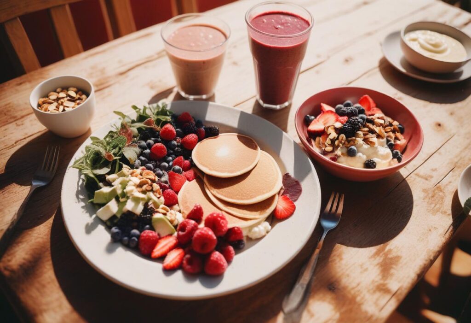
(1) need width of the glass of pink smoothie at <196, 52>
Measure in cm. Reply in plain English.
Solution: 8.1 cm
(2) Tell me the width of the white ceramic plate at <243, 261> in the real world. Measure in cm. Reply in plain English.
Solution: 24.3 cm or so.
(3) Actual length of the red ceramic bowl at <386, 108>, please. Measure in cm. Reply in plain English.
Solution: 15.7 cm or so.
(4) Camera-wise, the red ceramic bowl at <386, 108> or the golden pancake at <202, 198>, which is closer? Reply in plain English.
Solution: The golden pancake.
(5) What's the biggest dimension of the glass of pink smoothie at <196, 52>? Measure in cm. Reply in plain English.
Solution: close to 11.6 cm
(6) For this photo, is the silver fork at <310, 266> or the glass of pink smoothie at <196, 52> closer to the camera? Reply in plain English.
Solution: Should be the silver fork.
